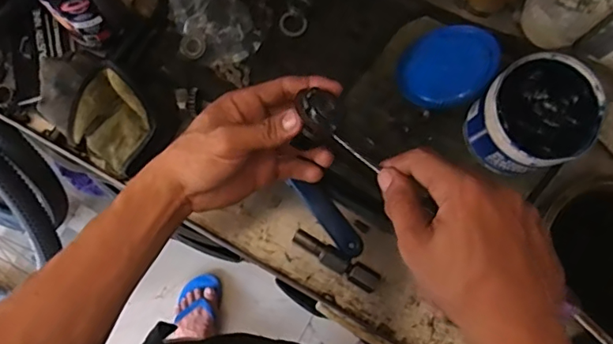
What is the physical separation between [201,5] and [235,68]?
7.2 centimetres

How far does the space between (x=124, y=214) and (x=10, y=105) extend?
23.6cm

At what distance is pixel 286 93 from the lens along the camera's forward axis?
1.415 ft

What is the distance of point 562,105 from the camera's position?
520 mm

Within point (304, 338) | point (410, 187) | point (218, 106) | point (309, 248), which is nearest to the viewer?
point (410, 187)

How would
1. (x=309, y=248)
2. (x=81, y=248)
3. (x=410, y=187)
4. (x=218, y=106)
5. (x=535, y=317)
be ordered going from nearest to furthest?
(x=535, y=317) < (x=410, y=187) < (x=81, y=248) < (x=218, y=106) < (x=309, y=248)

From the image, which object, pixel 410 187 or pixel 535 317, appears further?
pixel 410 187

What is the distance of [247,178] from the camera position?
1.454 feet

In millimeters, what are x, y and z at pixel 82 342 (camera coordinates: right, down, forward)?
(-160, 122, 379)

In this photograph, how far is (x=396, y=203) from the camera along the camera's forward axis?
0.352m

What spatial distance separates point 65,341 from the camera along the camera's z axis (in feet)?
1.214

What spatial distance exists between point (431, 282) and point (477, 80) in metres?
0.276

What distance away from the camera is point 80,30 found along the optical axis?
52.5 centimetres

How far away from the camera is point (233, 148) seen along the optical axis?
1.323ft

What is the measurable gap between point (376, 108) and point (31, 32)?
378 mm

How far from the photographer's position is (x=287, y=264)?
1.735 ft

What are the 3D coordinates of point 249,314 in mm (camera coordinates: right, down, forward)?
(-142, 353, 1310)

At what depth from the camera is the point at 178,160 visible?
412 millimetres

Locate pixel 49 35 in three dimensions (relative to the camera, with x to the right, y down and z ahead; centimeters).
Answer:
(-27.3, -14.5, 56.1)

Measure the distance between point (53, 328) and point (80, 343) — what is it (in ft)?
0.074

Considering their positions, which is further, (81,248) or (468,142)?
(468,142)

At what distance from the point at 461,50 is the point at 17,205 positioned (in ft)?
3.022

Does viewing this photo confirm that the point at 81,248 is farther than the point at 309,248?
No
